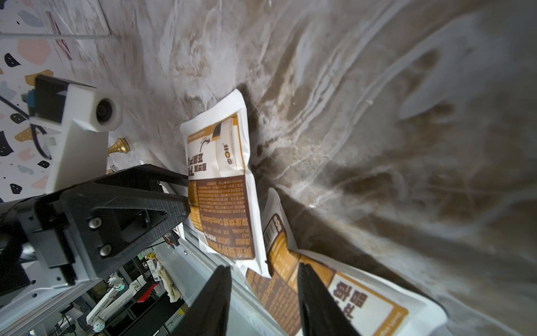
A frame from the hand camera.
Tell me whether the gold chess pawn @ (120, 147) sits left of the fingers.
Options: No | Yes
Yes
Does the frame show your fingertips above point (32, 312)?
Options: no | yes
yes
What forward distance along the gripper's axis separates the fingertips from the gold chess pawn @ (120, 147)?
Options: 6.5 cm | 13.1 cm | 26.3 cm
26.3 cm
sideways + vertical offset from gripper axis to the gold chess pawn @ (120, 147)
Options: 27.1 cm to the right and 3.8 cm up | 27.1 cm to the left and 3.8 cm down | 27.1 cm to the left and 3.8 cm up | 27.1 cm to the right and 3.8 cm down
27.1 cm to the left and 3.8 cm down
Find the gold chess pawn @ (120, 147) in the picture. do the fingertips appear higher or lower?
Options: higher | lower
lower
